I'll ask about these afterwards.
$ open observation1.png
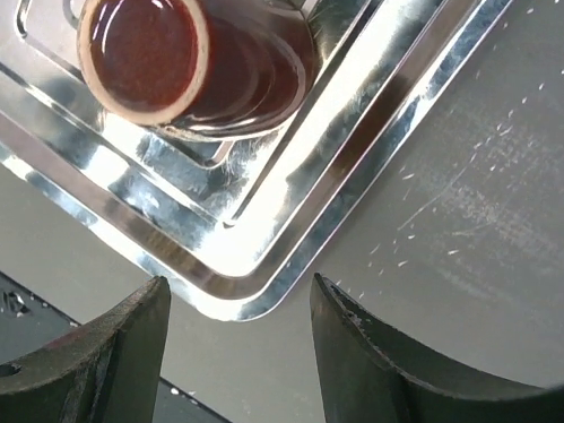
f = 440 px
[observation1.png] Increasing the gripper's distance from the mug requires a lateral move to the right.
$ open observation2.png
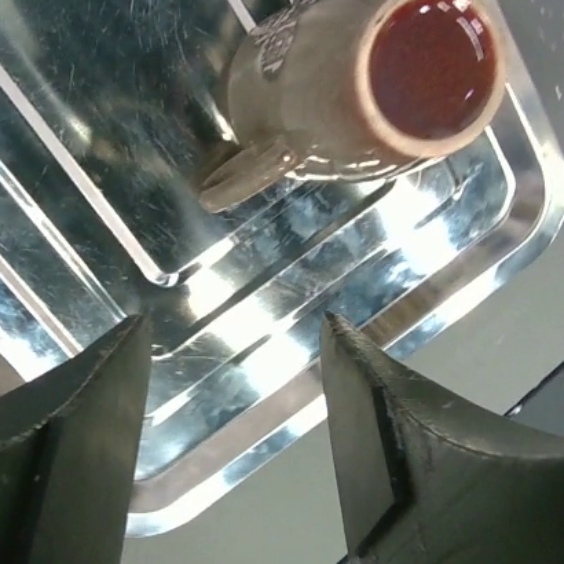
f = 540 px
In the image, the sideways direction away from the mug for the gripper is left.
